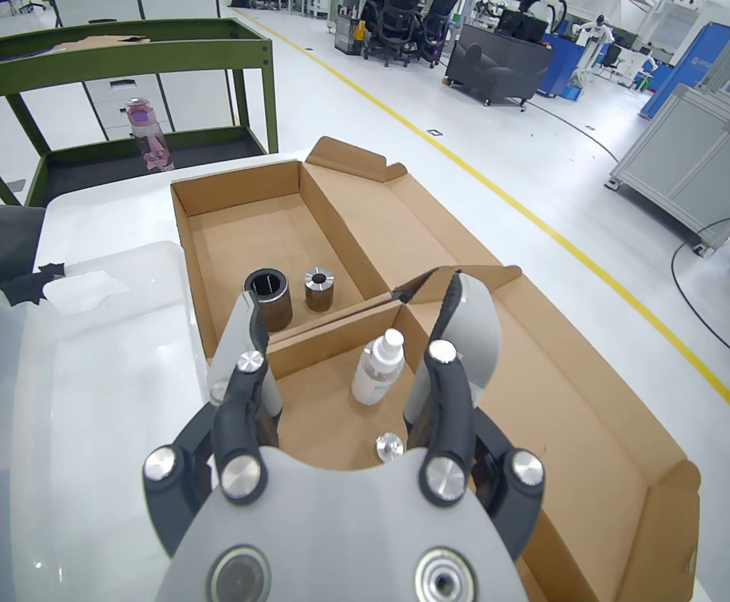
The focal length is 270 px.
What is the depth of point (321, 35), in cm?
402.3
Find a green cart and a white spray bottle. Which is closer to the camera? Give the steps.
Green cart: pixel (142, 34), depth: about 66.7 cm
White spray bottle: pixel (376, 369), depth: about 23.4 cm
Comparison: 23.4 < 66.7
Answer: white spray bottle
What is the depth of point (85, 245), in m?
0.408
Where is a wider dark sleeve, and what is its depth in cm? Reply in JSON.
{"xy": [268, 297], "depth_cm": 30.3}
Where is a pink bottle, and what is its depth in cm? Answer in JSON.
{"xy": [145, 134], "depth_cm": 71.2}
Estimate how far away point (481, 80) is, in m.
2.830
